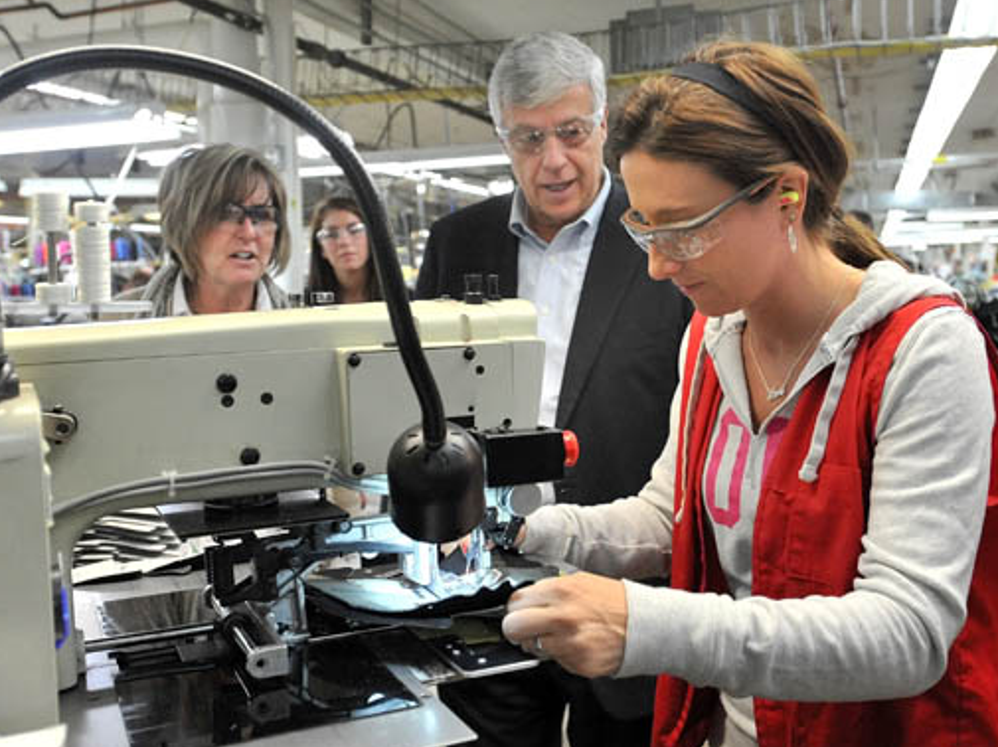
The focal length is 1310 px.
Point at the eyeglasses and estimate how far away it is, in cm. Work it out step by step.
Location: (686, 230)
Edges: (639, 246), (773, 180)
Size in the image = √((773 − 639)² + (246 − 180)²) = 149 px
Actual size ≈ 13.9 cm
Depth = focal length × actual size ÷ size in the image = 1310 × 13.9 ÷ 149 = 122.2 cm
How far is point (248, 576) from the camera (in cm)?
128.3
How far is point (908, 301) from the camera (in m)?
1.190
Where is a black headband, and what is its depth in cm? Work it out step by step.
Location: (728, 89)
Edges: (684, 62), (783, 131)
Size in the image = √((783 − 684)² + (131 − 62)²) = 121 px
Actual size ≈ 11.2 cm
Depth = focal length × actual size ÷ size in the image = 1310 × 11.2 ÷ 121 = 121.3 cm
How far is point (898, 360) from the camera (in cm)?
115.0
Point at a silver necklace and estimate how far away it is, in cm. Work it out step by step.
Location: (799, 356)
Edges: (763, 392), (844, 287)
Size in the image = √((844 − 763)² + (392 − 287)²) = 133 px
Actual size ≈ 13.2 cm
Depth = focal length × actual size ÷ size in the image = 1310 × 13.2 ÷ 133 = 130.0 cm
